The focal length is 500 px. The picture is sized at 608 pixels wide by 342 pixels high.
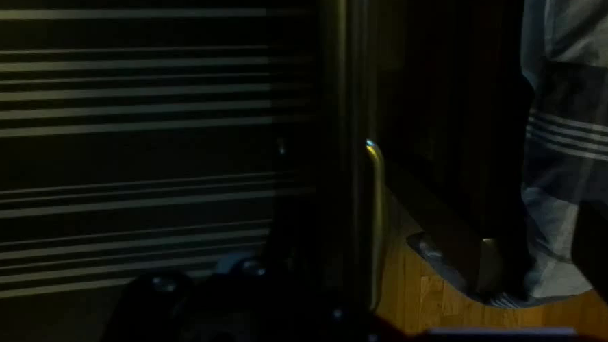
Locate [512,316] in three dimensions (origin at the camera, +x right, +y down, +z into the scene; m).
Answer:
(0.585, 0.408, 1.374)

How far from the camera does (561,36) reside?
1.748 ft

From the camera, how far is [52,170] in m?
0.263

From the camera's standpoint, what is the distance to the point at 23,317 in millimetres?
289

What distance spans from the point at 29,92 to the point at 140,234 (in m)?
0.089

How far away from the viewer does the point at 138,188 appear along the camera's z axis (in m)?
0.273

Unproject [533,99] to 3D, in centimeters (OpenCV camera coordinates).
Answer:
(27.5, -8.5, 58.3)

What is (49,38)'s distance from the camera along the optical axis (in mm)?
242

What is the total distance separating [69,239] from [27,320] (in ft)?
0.181

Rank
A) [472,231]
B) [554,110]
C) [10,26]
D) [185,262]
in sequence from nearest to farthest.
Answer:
1. [10,26]
2. [185,262]
3. [554,110]
4. [472,231]

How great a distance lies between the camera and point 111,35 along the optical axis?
0.245 metres

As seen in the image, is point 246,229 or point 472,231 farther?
point 472,231

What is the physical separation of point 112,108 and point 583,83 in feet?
1.572

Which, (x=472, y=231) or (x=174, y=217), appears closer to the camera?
(x=174, y=217)

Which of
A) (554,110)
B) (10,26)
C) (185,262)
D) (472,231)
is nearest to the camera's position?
(10,26)

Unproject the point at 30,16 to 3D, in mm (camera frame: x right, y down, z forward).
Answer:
(-124, -70, 238)

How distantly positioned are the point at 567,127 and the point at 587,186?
0.235 feet

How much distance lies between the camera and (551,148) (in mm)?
556

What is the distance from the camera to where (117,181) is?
270 mm

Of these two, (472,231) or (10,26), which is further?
(472,231)

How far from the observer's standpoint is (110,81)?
0.827ft

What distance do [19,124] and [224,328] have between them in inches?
7.50

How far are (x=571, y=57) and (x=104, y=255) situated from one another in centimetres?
49.7
